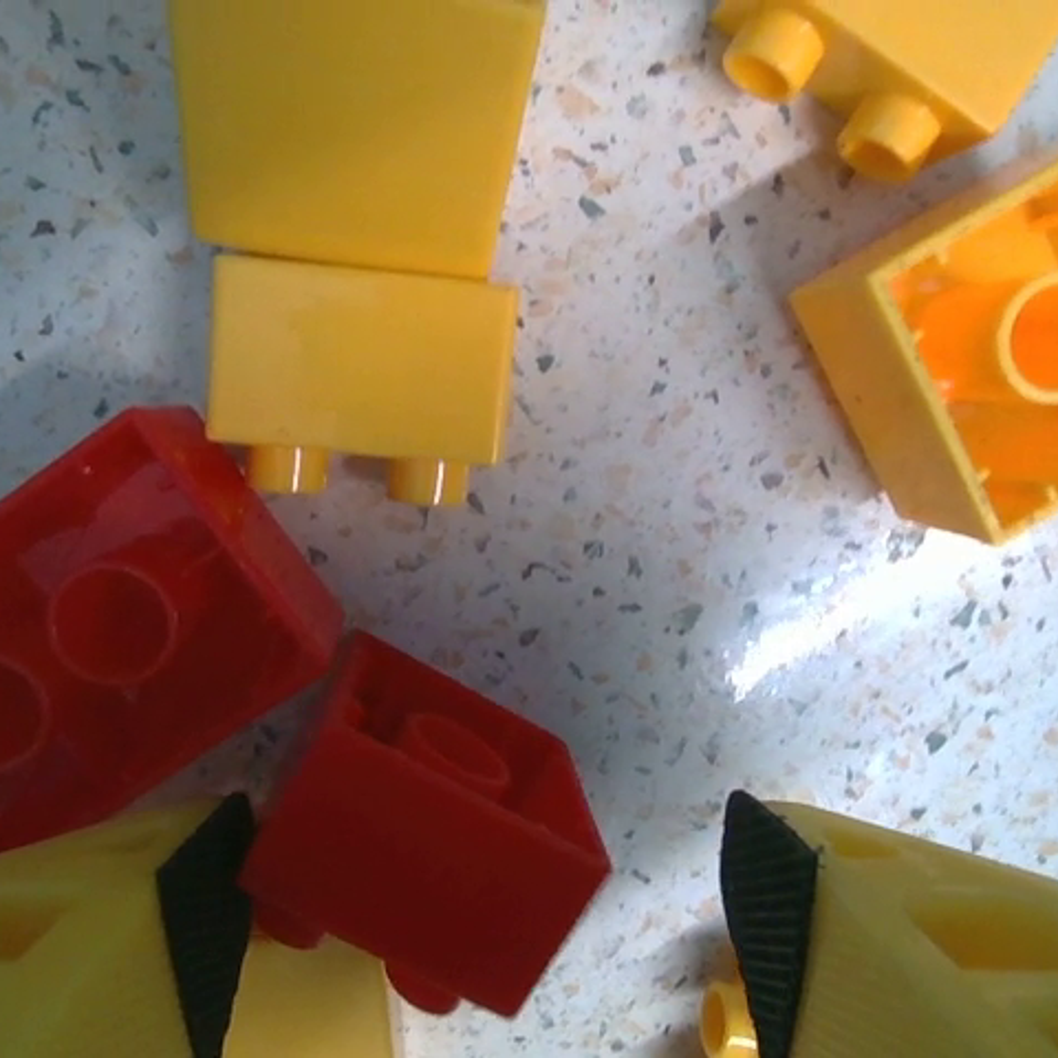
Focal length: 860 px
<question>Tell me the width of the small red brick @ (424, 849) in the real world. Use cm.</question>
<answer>3.3 centimetres.</answer>
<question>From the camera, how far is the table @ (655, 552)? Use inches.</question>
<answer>4.3 inches.</answer>
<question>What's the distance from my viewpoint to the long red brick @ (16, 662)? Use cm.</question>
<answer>8.5 centimetres.</answer>
